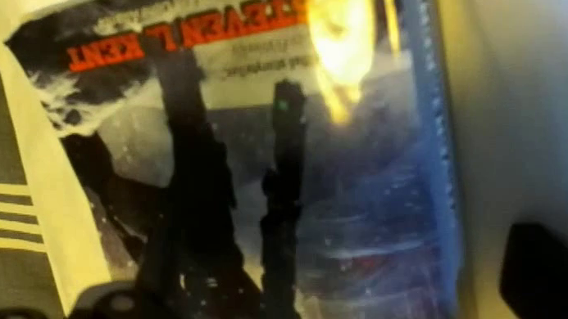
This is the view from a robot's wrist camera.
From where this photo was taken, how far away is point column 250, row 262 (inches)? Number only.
6.2

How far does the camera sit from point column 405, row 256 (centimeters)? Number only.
14.4

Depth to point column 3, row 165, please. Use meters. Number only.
0.296

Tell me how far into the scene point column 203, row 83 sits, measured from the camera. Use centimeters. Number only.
14.7

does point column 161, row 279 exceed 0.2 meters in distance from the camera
Nope.

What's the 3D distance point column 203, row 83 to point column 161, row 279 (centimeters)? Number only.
5.0

